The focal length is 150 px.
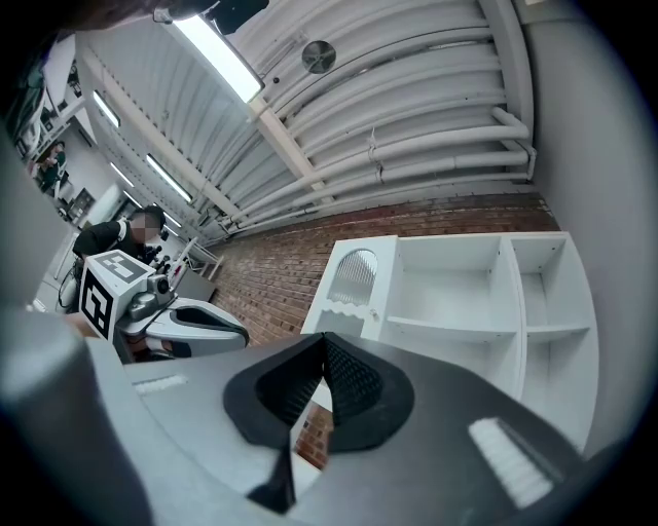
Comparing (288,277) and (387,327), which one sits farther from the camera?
(288,277)

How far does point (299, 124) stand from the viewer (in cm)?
116.0

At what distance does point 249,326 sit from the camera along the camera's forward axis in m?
1.300

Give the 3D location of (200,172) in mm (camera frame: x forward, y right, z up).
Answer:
(2139, -2282, 1572)

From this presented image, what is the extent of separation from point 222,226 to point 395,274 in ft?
11.390

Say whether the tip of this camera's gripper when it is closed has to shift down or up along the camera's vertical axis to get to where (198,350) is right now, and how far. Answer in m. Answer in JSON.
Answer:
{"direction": "down", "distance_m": 0.038}

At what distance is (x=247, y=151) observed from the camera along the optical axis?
5.252ft

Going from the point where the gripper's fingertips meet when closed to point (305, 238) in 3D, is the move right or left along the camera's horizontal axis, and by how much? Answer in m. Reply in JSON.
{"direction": "left", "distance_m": 0.213}

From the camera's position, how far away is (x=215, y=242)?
397.5cm

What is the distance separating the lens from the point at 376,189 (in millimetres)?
1143

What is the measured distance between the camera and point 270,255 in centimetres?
179.8

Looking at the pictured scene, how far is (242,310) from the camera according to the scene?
1494mm

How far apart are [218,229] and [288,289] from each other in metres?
3.238

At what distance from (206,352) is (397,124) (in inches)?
60.98

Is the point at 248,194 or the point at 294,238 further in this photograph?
the point at 248,194

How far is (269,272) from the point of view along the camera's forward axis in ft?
5.234

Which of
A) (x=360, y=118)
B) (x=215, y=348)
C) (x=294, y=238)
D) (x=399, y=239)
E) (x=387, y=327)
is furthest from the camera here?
(x=294, y=238)

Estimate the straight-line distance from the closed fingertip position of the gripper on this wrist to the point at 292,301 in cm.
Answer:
114.0

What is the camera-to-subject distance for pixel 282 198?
1581 millimetres

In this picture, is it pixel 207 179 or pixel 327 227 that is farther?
pixel 207 179

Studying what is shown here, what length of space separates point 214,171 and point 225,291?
195.9 centimetres

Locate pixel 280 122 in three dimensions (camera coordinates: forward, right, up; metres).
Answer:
(1.135, -0.435, 1.260)

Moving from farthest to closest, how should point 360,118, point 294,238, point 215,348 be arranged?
point 294,238 → point 360,118 → point 215,348

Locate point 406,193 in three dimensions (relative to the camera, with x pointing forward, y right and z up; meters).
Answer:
(1.070, 0.609, 0.501)

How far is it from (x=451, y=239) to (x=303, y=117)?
1495 mm

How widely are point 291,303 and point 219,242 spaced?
162.99 inches

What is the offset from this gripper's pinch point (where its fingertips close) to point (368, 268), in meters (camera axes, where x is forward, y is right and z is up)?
(0.493, 0.169, 0.015)
